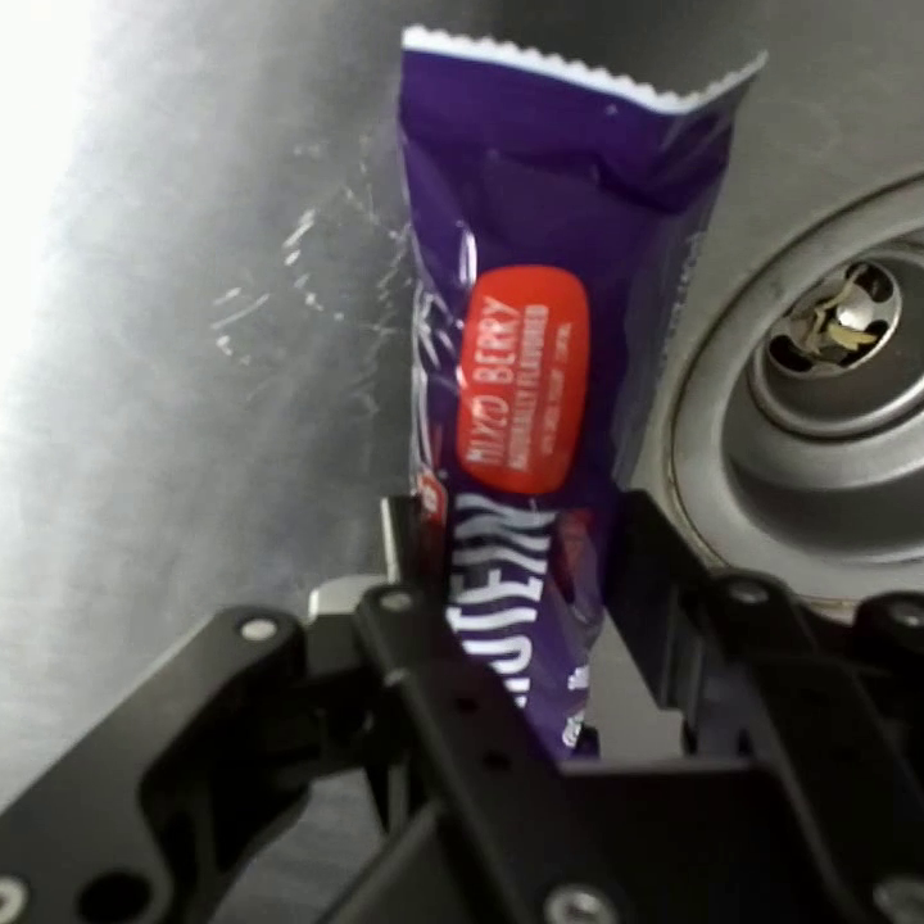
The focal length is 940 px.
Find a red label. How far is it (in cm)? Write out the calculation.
Location: (524, 363)
Opposite edges: (460, 372), (585, 384)
Apparent span = √((585 − 460)² + (384 − 372)²) = 126 px
Actual span ≈ 1.8 cm
Depth = focal length × actual span / apparent span = 940 × 1.8 / 126 = 13.4 cm
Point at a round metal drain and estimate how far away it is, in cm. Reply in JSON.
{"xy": [918, 419], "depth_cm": 23.3}
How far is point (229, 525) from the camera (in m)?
0.210
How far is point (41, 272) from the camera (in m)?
0.177
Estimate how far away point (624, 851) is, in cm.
8.6
